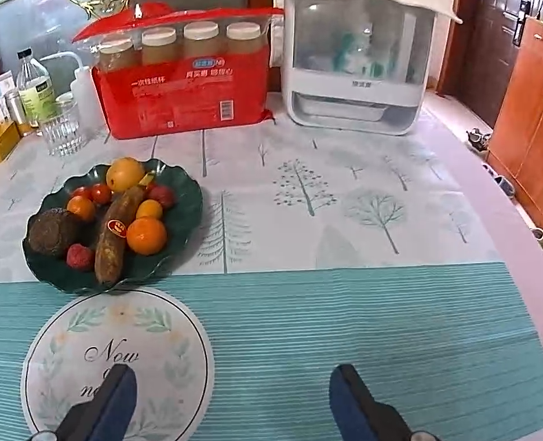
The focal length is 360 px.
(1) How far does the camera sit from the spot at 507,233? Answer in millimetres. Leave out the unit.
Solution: 464
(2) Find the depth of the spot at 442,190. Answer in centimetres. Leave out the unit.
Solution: 52.0
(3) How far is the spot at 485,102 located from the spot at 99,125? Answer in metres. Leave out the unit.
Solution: 2.971
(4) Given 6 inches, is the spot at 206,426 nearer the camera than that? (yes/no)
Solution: no
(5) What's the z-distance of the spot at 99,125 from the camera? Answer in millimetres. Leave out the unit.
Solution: 642
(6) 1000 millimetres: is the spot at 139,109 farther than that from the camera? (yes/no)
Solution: no
